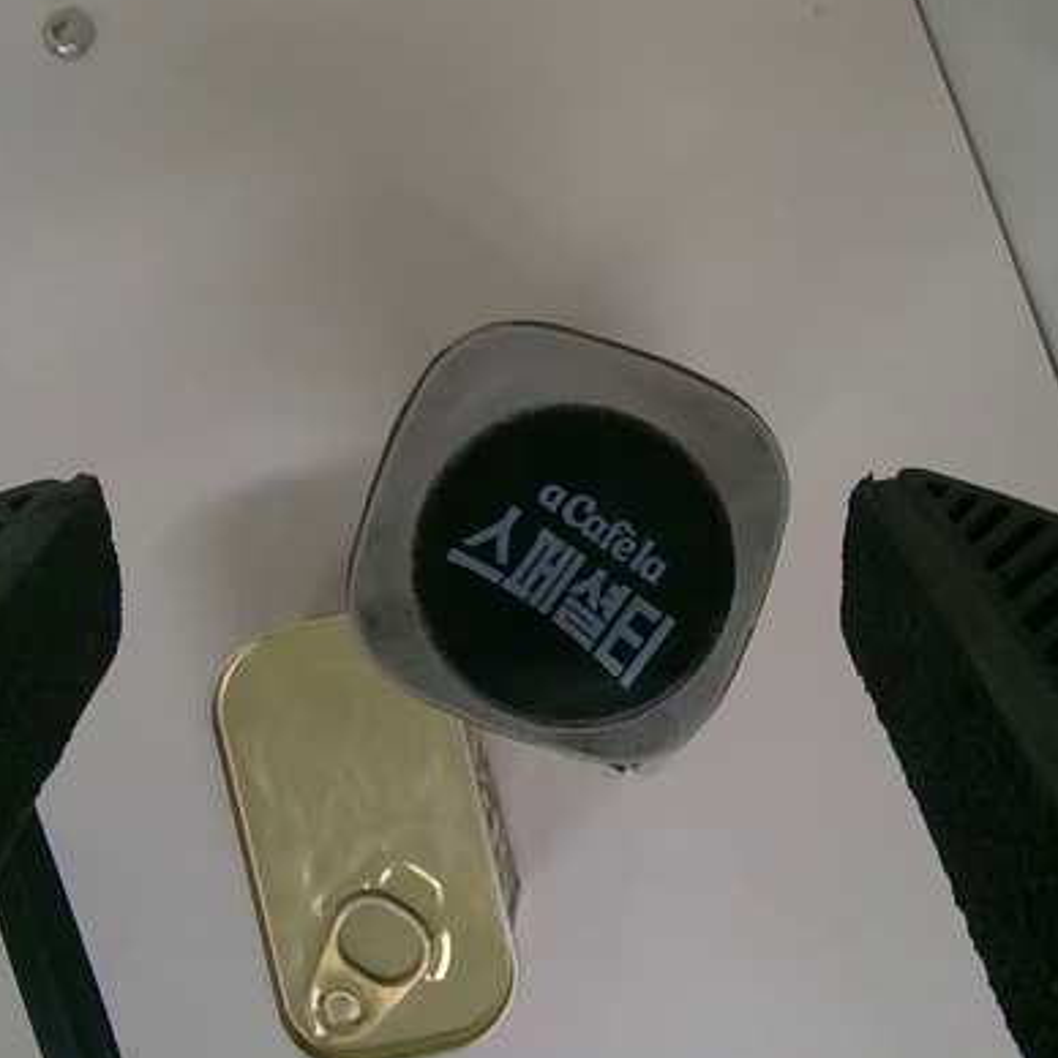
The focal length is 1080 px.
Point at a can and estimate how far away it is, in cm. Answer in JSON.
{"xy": [383, 884], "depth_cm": 24.1}
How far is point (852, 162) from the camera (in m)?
0.293
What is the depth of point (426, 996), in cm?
24.0
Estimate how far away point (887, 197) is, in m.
0.293
